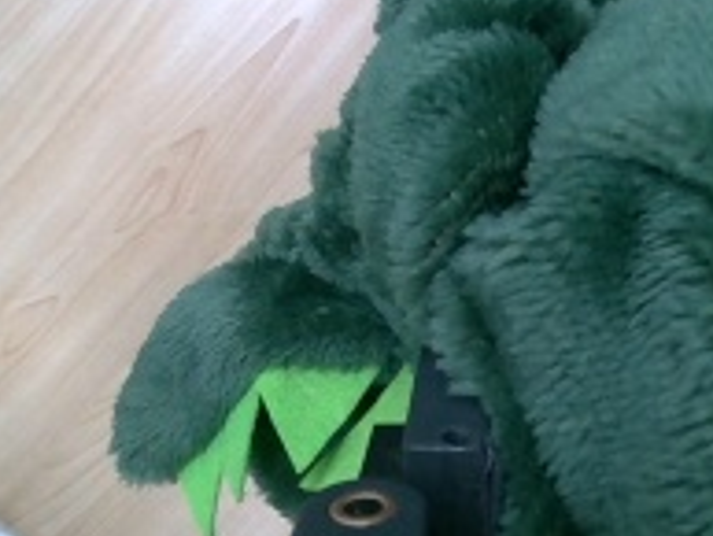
closer to camera (the point at 46,97 vs the point at 352,275) = the point at 352,275
distance to the point at 101,234 minus distance to the point at 319,367 = 0.267m
farthest of the point at 179,360 and the point at 157,175 = the point at 157,175
the point at 101,234 to the point at 49,94 straight line = 0.085m
the point at 49,94 camera range = 0.416m
distance between the point at 157,175 and the point at 319,367 = 0.290m
